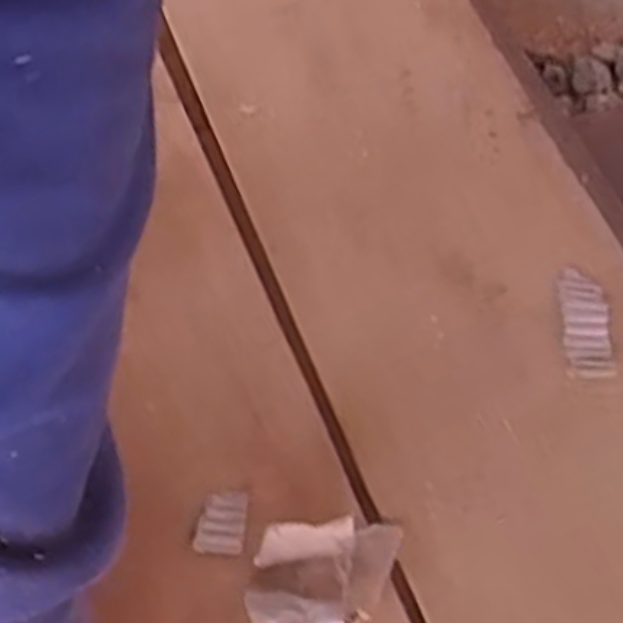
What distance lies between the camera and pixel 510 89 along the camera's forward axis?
59.9 cm

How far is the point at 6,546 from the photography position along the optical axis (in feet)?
0.96

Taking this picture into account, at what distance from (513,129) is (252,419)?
0.24 meters

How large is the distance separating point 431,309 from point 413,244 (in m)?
0.04

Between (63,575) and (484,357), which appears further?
(484,357)

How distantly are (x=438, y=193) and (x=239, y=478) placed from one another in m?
0.20

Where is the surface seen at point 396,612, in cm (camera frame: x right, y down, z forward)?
(4.0, 14.3, 44.9)

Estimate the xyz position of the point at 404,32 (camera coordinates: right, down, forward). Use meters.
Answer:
(0.061, -0.182, 0.627)

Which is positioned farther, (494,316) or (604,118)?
(604,118)

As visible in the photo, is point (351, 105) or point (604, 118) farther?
point (604, 118)

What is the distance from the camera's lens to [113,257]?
284mm

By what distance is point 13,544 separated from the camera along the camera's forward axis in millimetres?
296

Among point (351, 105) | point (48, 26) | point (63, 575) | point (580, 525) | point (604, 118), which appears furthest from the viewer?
point (604, 118)

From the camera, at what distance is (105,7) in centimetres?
25.2

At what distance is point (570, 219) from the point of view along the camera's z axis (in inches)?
21.68

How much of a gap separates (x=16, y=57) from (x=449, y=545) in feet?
1.04

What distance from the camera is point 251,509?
1.551 feet

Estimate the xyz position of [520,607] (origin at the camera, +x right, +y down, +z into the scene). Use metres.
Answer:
(0.100, 0.141, 0.448)

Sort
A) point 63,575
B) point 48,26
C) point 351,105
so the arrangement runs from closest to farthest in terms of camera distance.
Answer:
point 48,26 < point 63,575 < point 351,105

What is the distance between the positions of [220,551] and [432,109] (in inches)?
11.84

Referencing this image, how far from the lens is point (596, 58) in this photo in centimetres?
180.2

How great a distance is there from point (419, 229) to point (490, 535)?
0.18 meters

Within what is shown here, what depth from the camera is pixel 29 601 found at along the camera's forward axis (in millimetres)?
295
